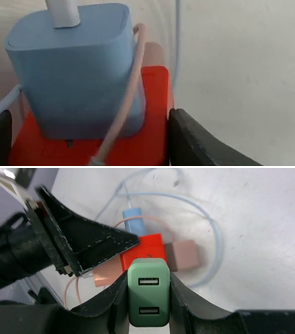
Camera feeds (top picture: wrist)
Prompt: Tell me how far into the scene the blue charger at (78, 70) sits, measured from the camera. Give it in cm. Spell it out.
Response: Twelve centimetres

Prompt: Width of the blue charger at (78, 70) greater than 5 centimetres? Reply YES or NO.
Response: NO

